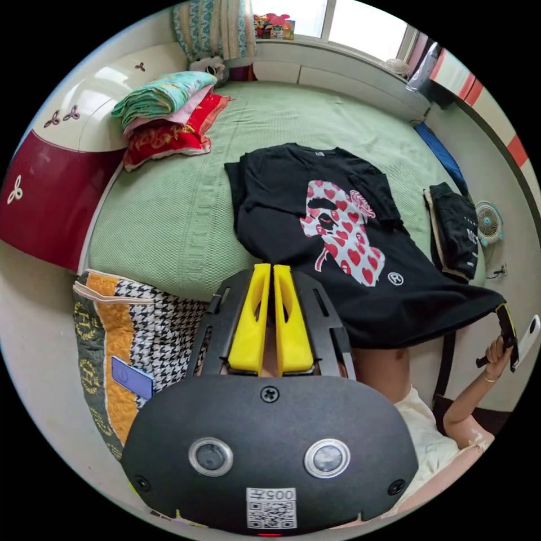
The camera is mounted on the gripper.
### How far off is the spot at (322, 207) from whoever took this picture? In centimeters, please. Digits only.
36.9

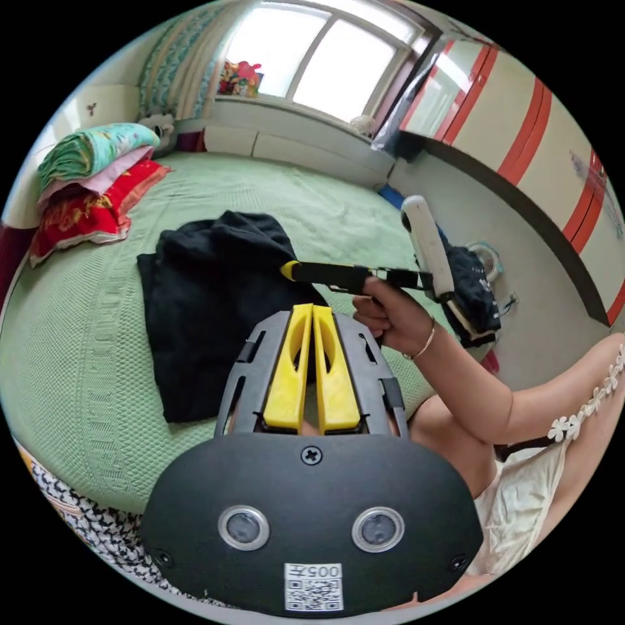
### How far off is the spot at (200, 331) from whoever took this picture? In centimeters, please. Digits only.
19.0

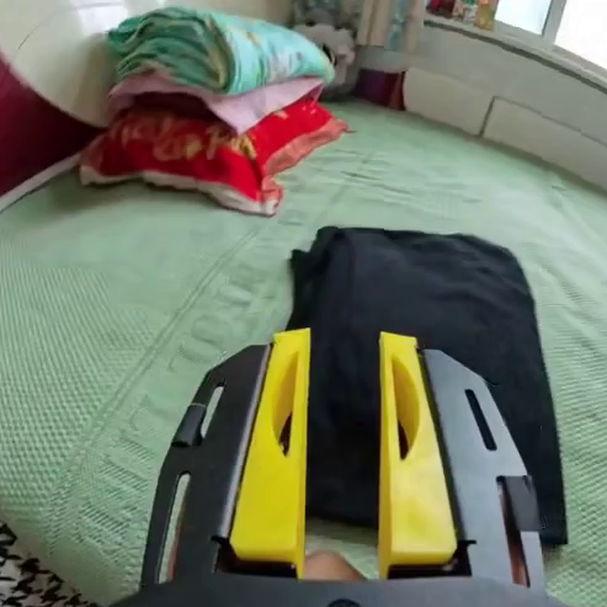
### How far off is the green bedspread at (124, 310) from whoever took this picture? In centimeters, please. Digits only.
31.8

